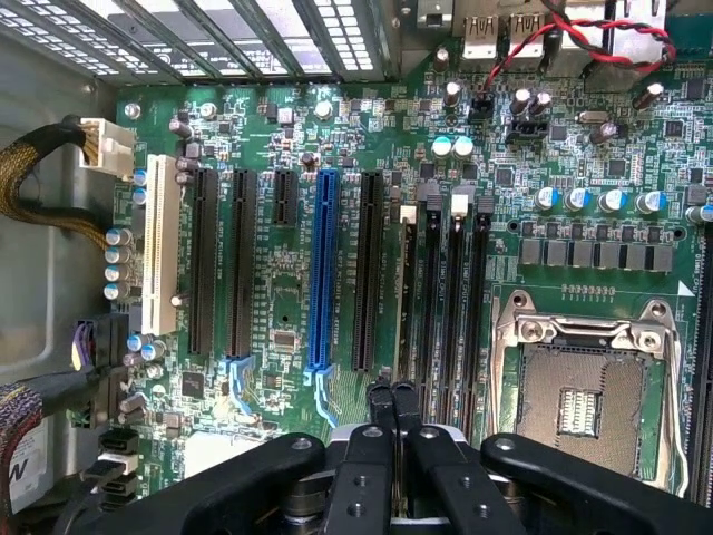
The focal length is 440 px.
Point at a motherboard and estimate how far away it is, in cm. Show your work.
Pixel: (498, 251)
Edge pixels: (114, 277), (702, 276)
Size in pixels = √((702 - 114)² + (277 - 276)²) = 588 px
Physical size ≈ 26.9 cm
Depth = focal length · physical size / size in pixels = 440 · 26.9 / 588 = 20.1 cm
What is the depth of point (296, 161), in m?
0.210
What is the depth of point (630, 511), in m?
0.077
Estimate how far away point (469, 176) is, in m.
0.195
